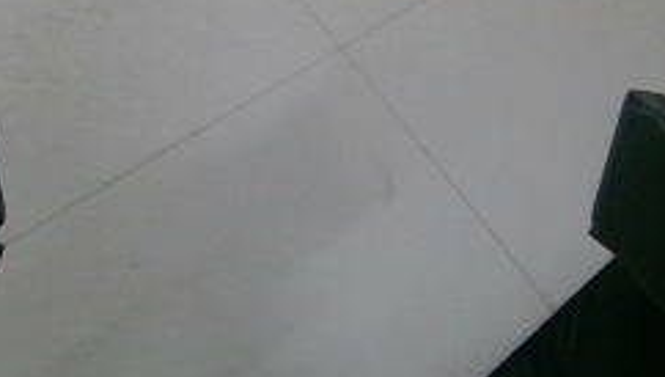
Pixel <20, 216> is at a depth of sixteen centimetres.
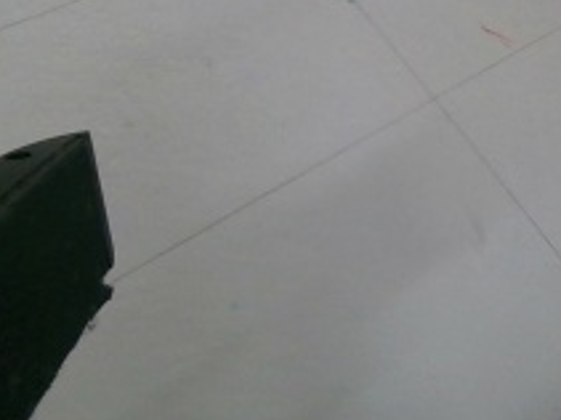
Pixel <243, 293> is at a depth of seventeen centimetres.
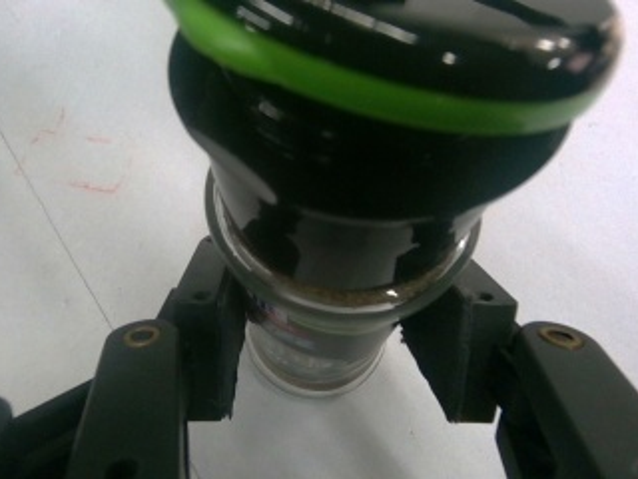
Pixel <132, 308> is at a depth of fourteen centimetres.
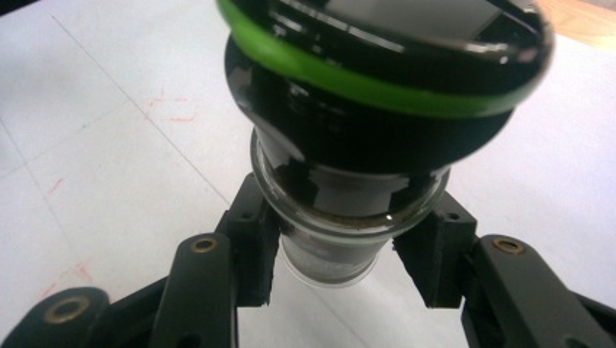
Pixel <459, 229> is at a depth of seven centimetres.
